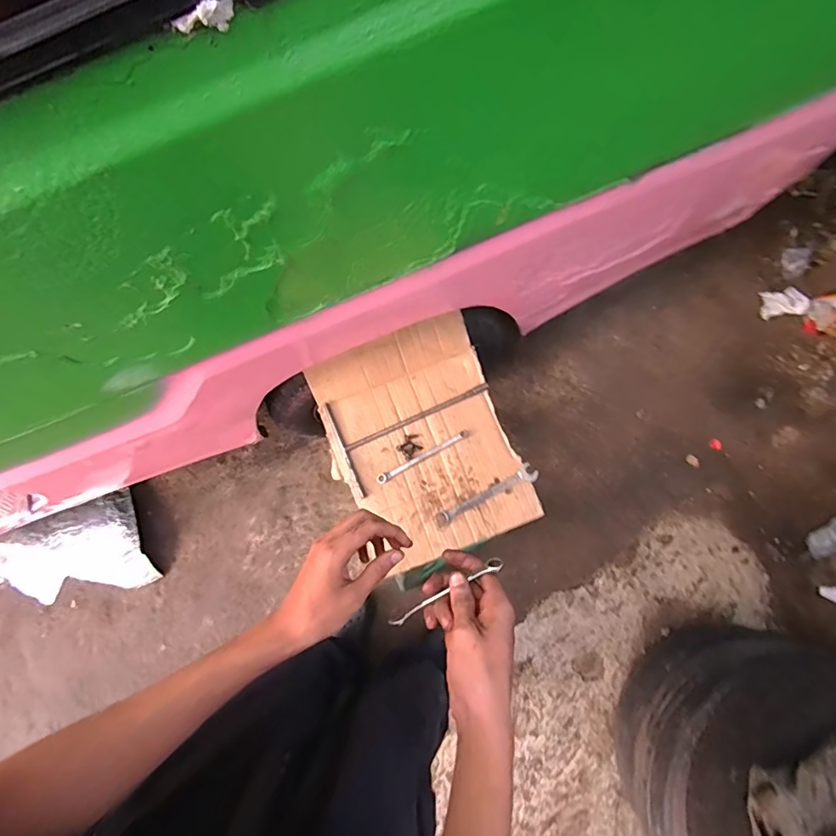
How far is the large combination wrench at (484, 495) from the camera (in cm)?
87.5
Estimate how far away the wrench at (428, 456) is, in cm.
90.2
